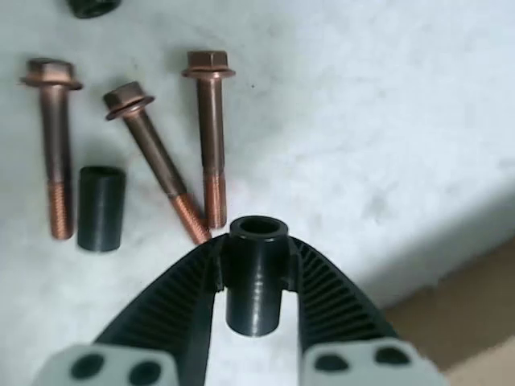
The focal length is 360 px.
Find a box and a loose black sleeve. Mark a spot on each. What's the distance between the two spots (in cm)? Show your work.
Box: at (463, 322), depth ≈ 14.8 cm
Loose black sleeve: at (100, 207), depth ≈ 14.4 cm
Offset across the image ≈ 15.2 cm
Depth offset = 14.8 - 14.4 = 0.4 cm
Distance = √(offset across the image² + depth offset²) = √(15.2² + 0.4²) = 15.2 cm
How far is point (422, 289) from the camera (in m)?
0.17
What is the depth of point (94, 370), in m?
0.07
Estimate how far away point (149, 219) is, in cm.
16.0
